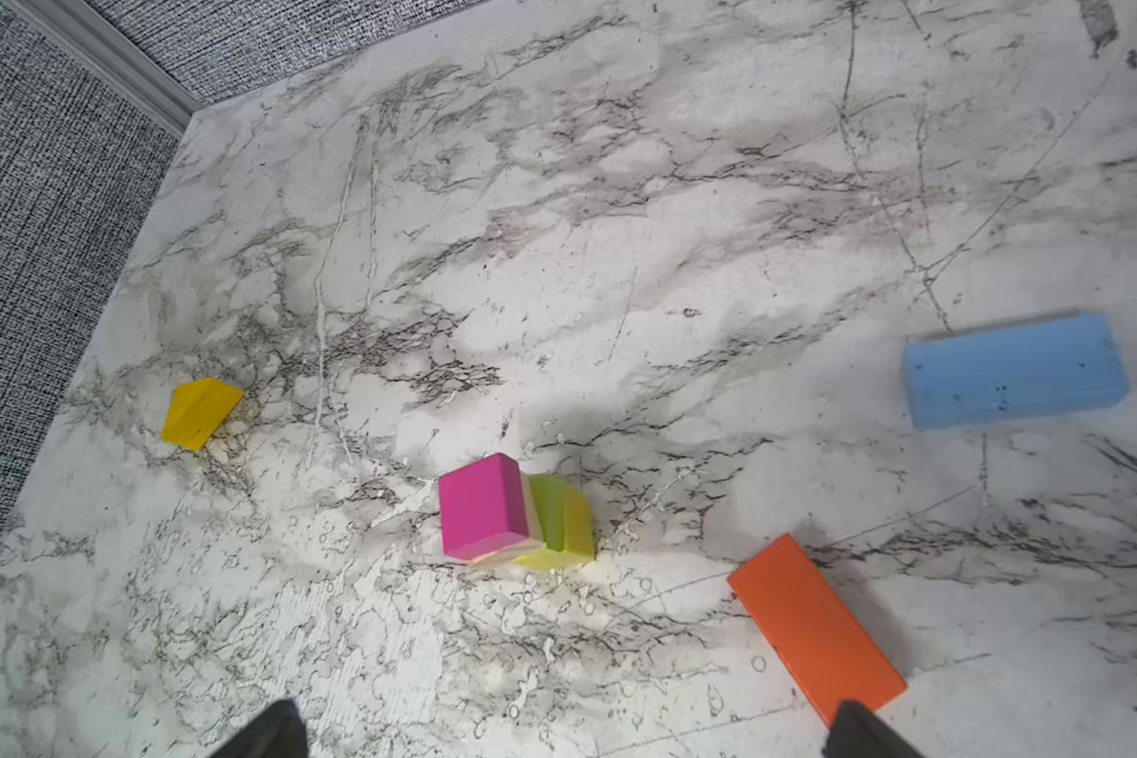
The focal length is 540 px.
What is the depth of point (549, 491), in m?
0.227
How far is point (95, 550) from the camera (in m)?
0.442
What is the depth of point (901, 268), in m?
0.234
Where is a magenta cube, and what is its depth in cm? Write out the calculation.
Position in the image: (486, 524)
Edges: (467, 466), (496, 552)
Size in the image = √((496 − 467)² + (552 − 466)²) = 91 px
True size ≈ 3.2 cm
Depth = focal length × true size / size in the image = 540 × 3.2 / 91 = 19.0 cm
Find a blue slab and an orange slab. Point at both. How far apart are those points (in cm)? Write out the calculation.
Blue slab: pixel (1047, 367), depth ≈ 18.8 cm
Orange slab: pixel (827, 651), depth ≈ 18.9 cm
Difference across the image ≈ 12.1 cm
Depth difference = 18.9 − 18.8 = 0.1 cm
Distance = √(difference across the image² + depth difference²) = √(12.1² + 0.1²) = 12.1 cm
